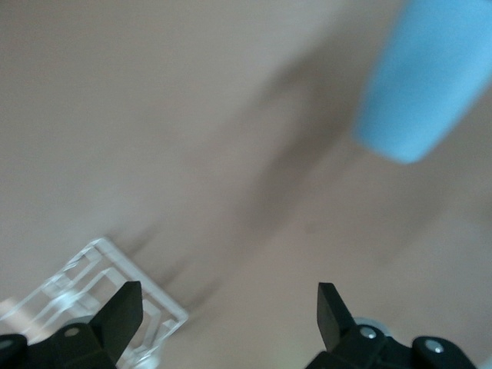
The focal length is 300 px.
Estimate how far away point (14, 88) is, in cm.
50.6
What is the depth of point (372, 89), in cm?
23.4
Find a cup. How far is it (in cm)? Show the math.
Location: (427, 84)
Edge pixels: (384, 52), (477, 97)
Size in pixels = sqrt((477 - 384)^2 + (97 - 52)^2) = 103 px
Physical size: about 7.5 cm
Distance from the camera = focal length * physical size / size in pixels = 300 * 7.5 / 103 = 21.8 cm
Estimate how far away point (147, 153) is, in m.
0.540
